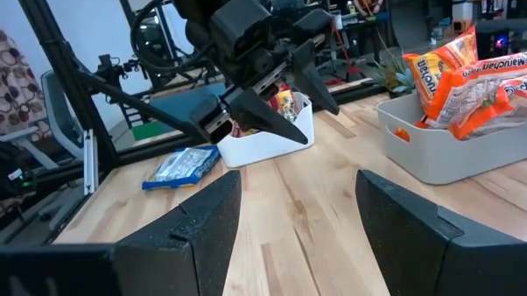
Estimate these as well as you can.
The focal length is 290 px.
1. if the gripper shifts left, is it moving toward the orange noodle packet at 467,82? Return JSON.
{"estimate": false}
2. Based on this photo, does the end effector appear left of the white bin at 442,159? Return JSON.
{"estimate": true}
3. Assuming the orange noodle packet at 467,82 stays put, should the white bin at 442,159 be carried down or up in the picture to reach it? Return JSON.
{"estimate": "up"}
